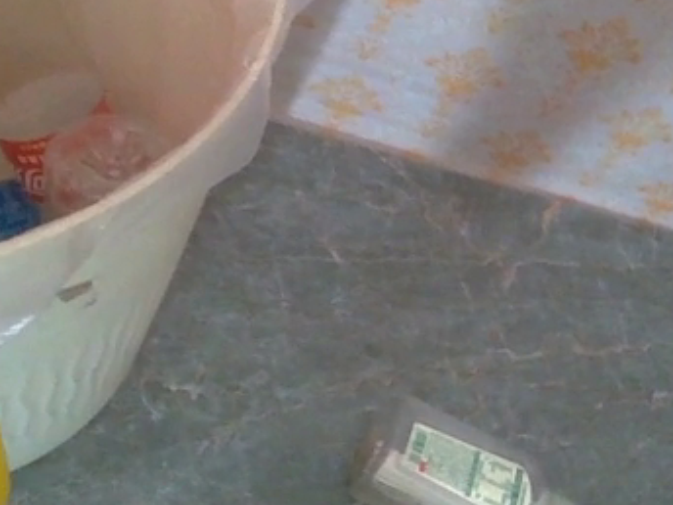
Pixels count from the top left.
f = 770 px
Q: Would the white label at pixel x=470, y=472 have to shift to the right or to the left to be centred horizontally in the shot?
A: left
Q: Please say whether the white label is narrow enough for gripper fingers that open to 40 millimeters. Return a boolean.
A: true
